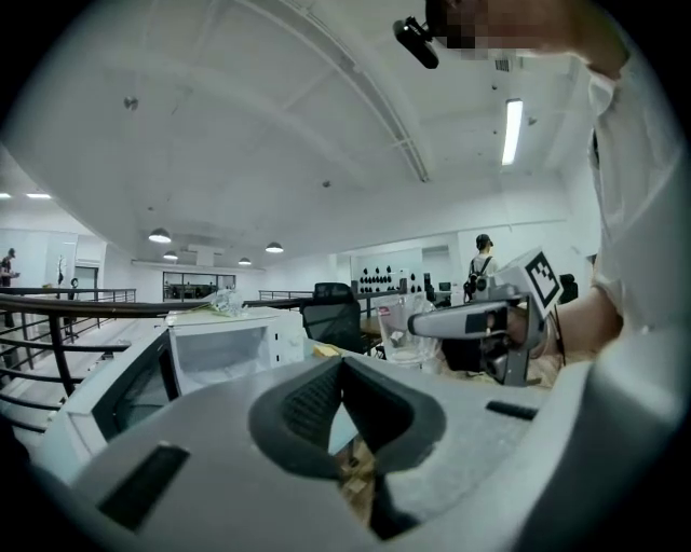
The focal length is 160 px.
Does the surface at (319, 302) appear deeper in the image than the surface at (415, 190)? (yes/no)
no
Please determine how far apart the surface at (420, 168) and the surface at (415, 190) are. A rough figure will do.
roughly 0.6m
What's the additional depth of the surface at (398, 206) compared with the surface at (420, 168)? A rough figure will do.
Just about 0.8m.
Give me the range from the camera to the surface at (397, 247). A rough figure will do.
Around 5.0m.
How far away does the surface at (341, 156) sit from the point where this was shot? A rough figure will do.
The depth is 2.6m.
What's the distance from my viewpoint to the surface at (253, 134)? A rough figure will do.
Depth: 1.9m.
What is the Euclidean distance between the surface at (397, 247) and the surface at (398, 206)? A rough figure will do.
About 1.8m apart.
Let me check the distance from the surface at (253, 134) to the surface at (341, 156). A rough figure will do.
Around 1.6m.
